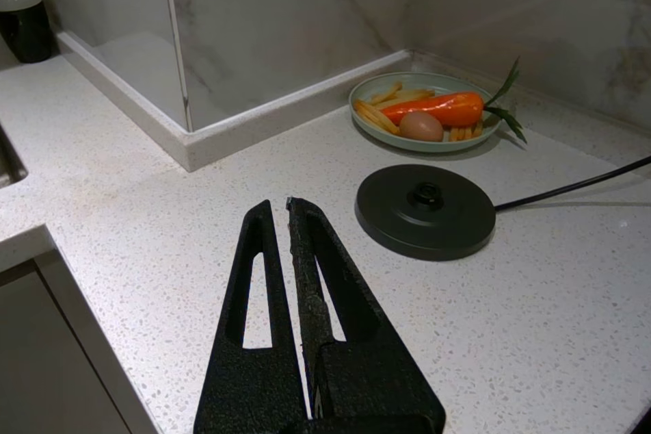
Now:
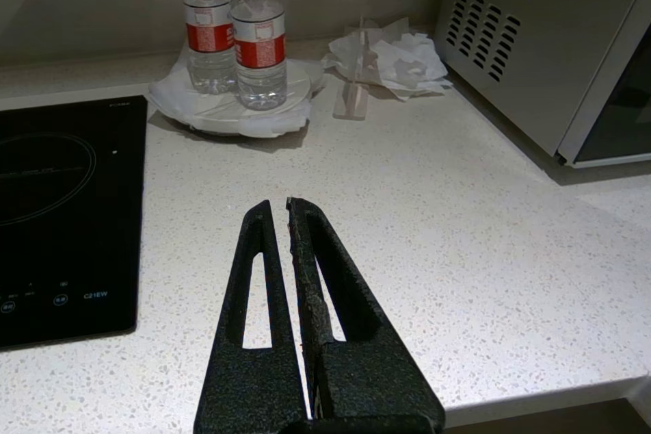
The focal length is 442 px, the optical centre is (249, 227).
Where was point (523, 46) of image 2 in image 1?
out of view
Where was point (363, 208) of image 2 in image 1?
[552, 213]
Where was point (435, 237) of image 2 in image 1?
[640, 252]
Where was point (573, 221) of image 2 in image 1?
out of view
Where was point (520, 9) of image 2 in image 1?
out of view
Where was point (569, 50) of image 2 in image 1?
out of view
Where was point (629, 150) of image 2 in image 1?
out of view
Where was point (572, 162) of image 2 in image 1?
out of view
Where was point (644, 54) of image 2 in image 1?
out of view
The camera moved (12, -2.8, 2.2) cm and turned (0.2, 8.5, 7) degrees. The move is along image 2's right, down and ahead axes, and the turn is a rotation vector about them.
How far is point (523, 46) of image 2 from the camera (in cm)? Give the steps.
Match in image 1: out of view, so can't triangulate
Estimated depth ≈ 51.2 cm
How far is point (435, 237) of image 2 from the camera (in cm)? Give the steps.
Match in image 1: (640, 252)
Lens distortion: too large to triangulate
Estimated depth ≈ 44.1 cm
